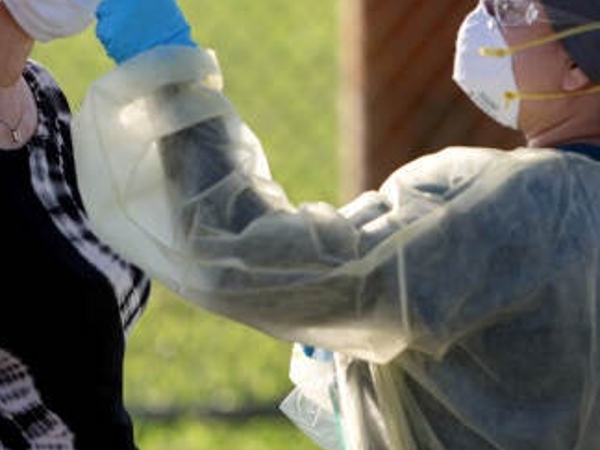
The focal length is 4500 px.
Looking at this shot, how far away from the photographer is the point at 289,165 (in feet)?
56.5

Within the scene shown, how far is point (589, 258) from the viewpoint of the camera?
5.01 m

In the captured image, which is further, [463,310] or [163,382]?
[163,382]

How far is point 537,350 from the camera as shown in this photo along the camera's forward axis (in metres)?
5.03

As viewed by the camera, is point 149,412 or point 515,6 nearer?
point 515,6

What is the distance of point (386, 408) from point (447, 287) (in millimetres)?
388

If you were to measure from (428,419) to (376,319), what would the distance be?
0.31m

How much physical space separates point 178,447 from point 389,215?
7.17 meters

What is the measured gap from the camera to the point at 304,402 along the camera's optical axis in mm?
5950

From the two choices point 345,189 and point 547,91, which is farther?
point 345,189

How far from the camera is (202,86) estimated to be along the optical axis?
16.2ft

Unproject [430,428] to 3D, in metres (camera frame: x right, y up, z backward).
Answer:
(0.15, -0.24, -5.21)

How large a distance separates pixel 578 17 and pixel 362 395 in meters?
0.54

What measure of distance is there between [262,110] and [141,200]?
1414cm

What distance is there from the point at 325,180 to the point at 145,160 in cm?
1181

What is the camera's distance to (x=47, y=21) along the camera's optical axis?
544 centimetres

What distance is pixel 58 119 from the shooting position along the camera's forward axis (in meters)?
5.74

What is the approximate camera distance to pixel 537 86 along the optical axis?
5.27m

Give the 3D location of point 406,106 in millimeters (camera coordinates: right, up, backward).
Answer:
(274, 305, -11565)

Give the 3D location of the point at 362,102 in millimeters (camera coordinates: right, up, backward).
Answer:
(161, 316, -11636)

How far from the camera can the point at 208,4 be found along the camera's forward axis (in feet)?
75.7
